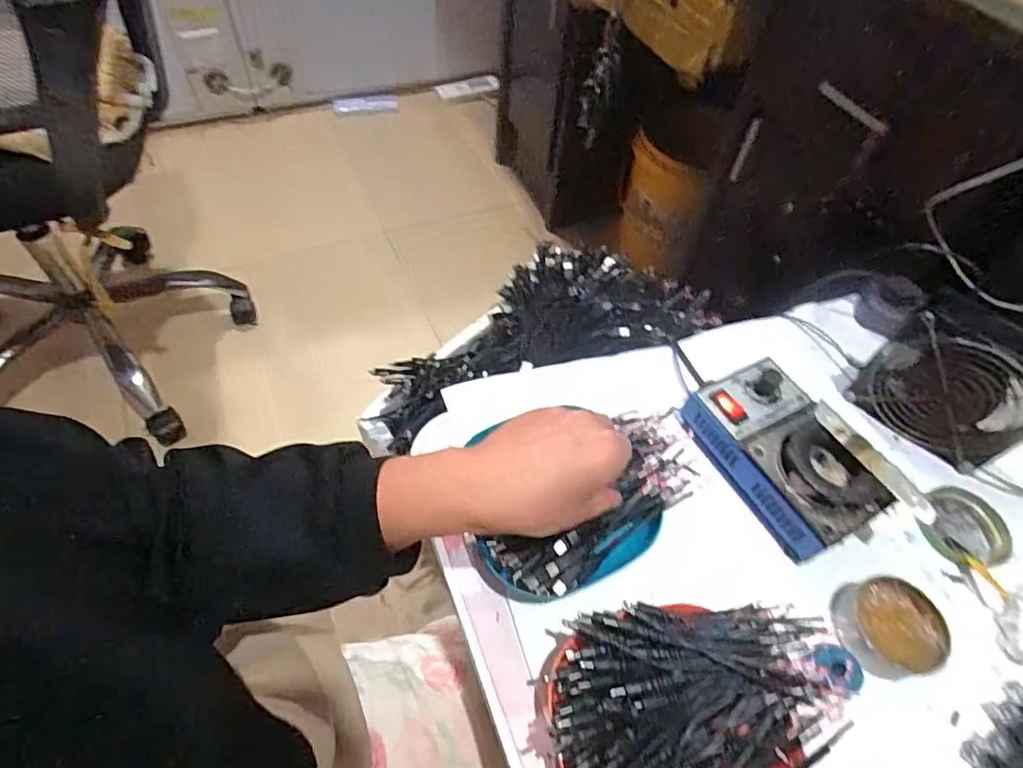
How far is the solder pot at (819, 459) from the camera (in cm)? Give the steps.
Edge pixels: (680, 409), (928, 508)
True size ≈ 21.1 cm
Apparent size = √((928 - 680)² + (508 - 409)²) = 267 px
Focal length ≈ 570 px
Depth = focal length × true size / apparent size = 570 × 21.1 / 267 = 45.0 cm
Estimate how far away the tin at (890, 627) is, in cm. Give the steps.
Edge pixels: (833, 627), (948, 627)
True size ≈ 8.0 cm
Apparent size = 948 - 833 = 115 px
Depth = focal length × true size / apparent size = 570 × 8.0 / 115 = 39.7 cm
